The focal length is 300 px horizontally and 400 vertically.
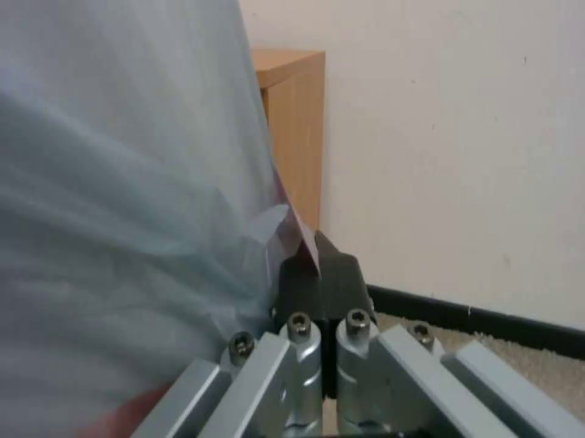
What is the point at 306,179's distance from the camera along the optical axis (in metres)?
0.514

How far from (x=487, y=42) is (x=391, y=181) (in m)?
0.265

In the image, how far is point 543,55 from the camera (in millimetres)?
537

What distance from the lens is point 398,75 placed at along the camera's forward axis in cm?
60.3

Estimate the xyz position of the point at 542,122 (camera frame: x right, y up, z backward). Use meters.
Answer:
(0.490, 0.144, -0.572)

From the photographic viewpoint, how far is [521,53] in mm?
543

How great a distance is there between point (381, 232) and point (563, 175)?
0.370m

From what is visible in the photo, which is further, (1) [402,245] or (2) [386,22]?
(1) [402,245]

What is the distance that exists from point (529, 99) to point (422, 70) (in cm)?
20.4

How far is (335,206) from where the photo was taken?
0.736 m

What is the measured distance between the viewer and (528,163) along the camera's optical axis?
60.2cm

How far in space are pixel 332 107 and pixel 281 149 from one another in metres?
0.333

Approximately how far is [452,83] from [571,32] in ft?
0.627

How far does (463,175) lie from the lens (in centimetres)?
64.1

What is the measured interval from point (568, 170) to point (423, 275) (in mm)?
329

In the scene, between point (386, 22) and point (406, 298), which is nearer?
point (386, 22)

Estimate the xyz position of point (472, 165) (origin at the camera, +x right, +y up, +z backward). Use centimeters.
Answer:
(38.7, 8.8, -63.0)

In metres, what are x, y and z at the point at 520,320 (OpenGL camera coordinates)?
(0.556, -0.182, -0.712)

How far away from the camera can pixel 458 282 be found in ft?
2.396

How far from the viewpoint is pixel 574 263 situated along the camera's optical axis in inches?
25.57

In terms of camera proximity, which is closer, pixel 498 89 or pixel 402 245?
pixel 498 89
